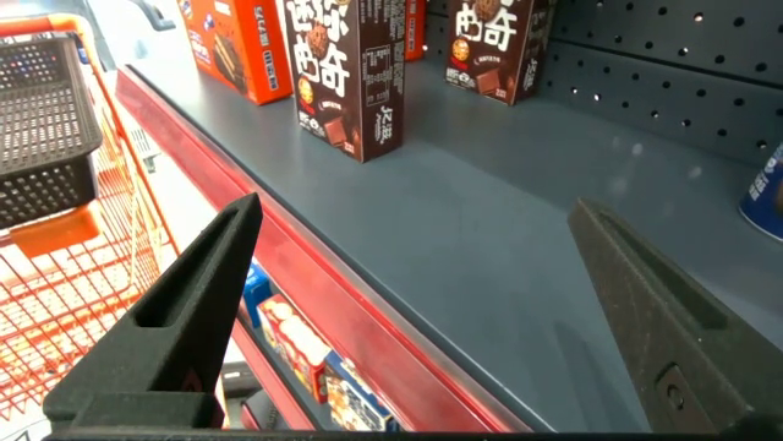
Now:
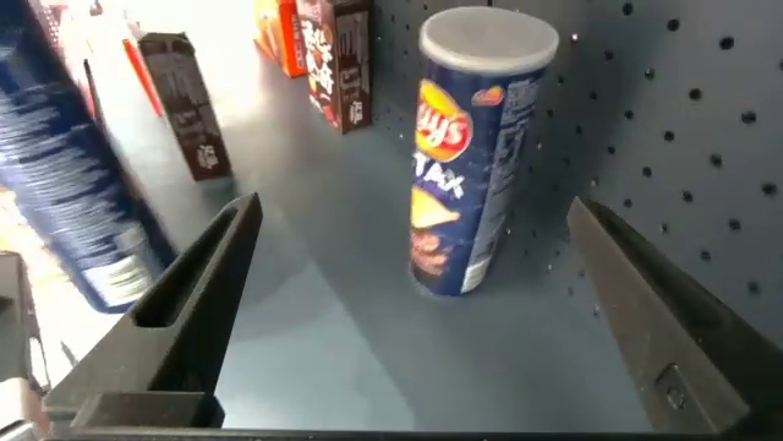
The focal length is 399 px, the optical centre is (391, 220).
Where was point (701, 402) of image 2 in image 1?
on the gripper
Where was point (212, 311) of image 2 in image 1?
on the gripper
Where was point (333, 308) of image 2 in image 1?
hidden
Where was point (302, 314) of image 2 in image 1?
hidden
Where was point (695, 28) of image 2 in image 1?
out of view
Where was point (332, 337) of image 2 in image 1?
hidden
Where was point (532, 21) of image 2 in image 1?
out of view
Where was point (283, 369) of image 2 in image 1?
hidden
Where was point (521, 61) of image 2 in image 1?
out of view
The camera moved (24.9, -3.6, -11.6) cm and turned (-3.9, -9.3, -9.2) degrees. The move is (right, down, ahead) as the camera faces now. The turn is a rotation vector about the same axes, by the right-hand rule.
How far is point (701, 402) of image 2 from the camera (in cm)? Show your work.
In image 1: it moves with the camera, so can't triangulate
Depth by eye ≈ 7.0 cm
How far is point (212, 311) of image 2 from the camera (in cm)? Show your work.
In image 1: it moves with the camera, so can't triangulate
Depth by eye ≈ 8.7 cm
